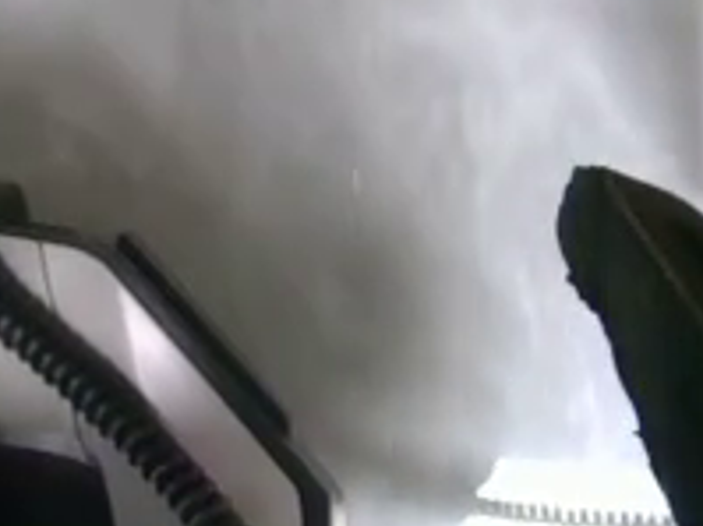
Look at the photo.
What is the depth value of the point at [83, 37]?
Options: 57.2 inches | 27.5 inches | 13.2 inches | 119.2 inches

27.5 inches

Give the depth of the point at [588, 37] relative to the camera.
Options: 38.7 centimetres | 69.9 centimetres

69.9 centimetres

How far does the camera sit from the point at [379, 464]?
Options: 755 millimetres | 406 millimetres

755 millimetres

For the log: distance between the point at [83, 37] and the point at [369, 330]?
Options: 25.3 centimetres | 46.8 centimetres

25.3 centimetres

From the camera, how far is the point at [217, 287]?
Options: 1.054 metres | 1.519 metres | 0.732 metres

0.732 metres

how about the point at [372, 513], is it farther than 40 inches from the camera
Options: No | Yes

No

